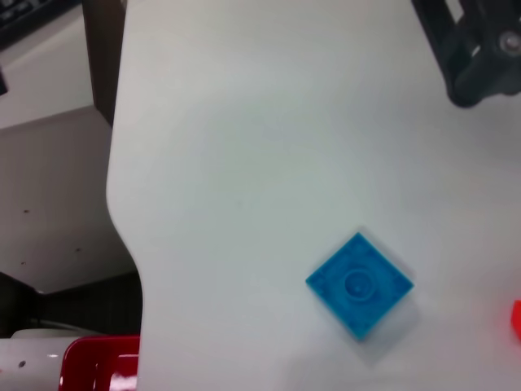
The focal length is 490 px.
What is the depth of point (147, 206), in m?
0.243
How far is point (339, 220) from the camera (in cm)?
22.6
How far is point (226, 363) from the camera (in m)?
0.207
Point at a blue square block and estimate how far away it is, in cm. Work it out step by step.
Pixel: (359, 284)
Edge pixels: (331, 257), (386, 312)
Apparent size = √((386 - 331)² + (312 - 257)²) = 78 px
Real size ≈ 3.1 cm
Distance = focal length · real size / apparent size = 490 · 3.1 / 78 = 19.5 cm
